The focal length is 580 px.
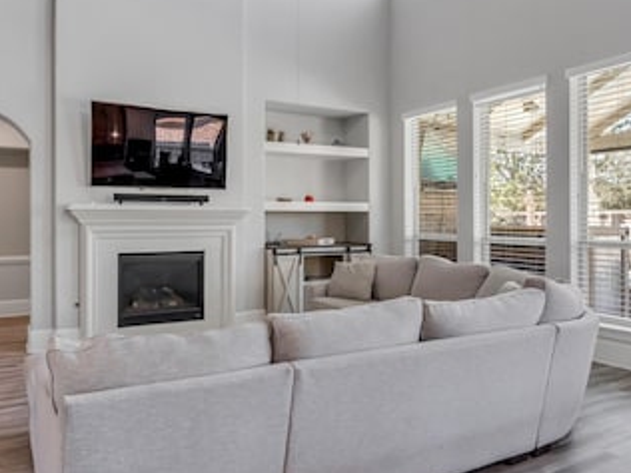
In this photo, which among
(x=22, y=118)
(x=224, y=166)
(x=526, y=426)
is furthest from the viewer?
(x=224, y=166)

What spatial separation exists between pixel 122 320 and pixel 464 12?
476 cm

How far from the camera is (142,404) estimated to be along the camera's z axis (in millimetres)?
1807

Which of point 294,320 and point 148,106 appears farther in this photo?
point 148,106

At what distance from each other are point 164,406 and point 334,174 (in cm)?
582

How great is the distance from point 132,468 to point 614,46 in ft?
15.9

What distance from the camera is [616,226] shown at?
16.3 ft

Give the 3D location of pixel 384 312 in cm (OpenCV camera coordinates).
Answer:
(28, 32, 248)

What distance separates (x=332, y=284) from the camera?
5.80 metres

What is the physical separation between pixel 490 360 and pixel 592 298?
303 centimetres

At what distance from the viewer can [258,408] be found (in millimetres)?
2047

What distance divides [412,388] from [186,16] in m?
4.77

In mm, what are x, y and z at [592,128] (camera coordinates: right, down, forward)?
(2334, -929, 5117)

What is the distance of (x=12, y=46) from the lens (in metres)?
4.95

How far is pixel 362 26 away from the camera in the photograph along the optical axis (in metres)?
7.12

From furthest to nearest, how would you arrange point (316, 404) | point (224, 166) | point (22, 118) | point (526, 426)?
point (224, 166) > point (22, 118) > point (526, 426) > point (316, 404)

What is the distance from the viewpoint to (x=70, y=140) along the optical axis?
5189 millimetres

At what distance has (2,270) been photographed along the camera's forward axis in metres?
6.52

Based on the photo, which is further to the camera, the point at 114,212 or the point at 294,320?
the point at 114,212

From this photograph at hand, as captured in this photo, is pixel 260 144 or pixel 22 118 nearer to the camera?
pixel 22 118

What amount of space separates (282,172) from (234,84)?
4.36 feet

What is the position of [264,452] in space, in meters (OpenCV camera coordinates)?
(-0.19, 0.78, 2.10)

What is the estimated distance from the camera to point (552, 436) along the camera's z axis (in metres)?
3.13
